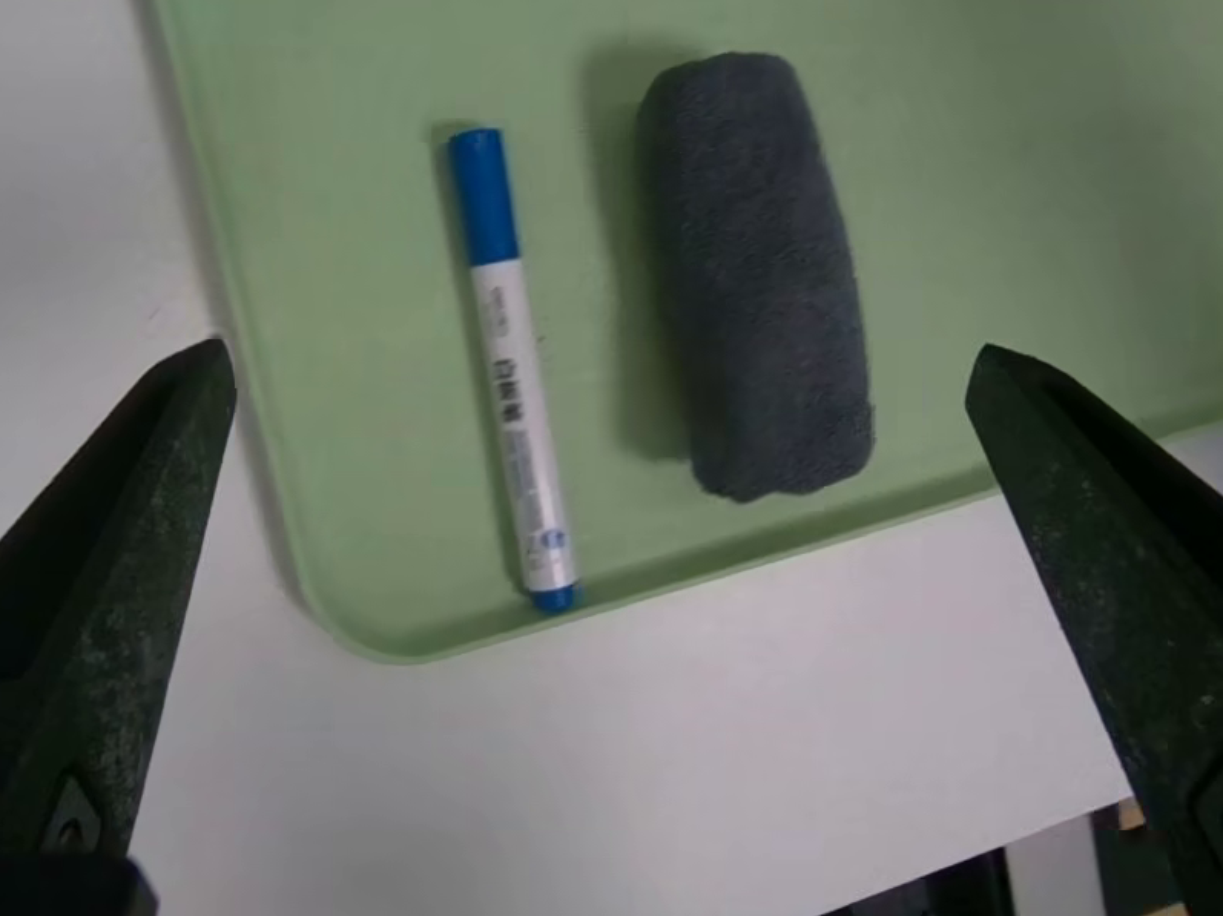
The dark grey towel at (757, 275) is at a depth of 27.1 centimetres.
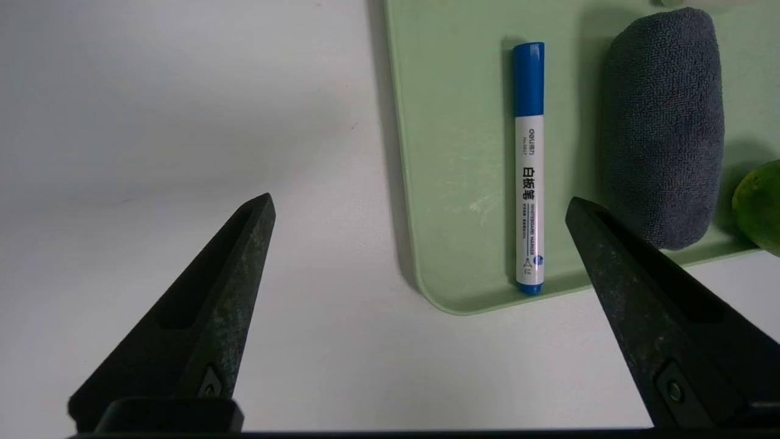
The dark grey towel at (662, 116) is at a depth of 20.3 centimetres.
